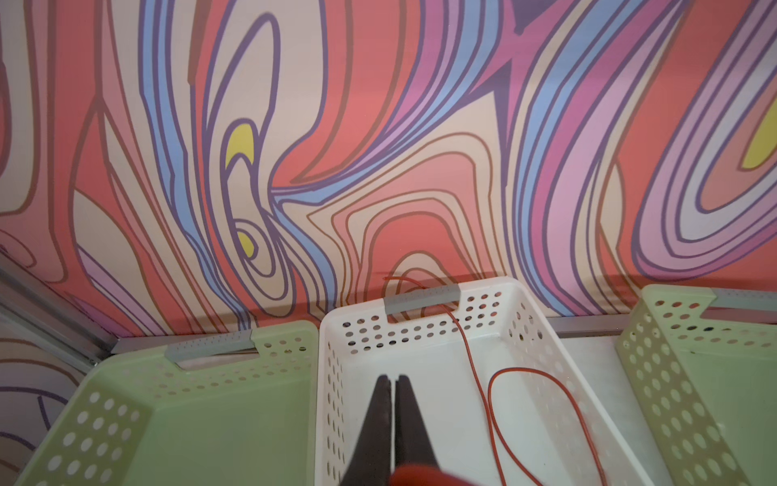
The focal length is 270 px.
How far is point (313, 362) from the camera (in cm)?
23.9
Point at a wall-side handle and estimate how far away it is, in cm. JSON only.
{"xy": [422, 301], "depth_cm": 28.2}
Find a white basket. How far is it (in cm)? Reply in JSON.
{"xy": [417, 348], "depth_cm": 31.7}
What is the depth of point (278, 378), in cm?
30.3
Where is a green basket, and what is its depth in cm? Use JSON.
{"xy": [155, 422], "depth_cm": 28.7}
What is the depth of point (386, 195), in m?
0.26
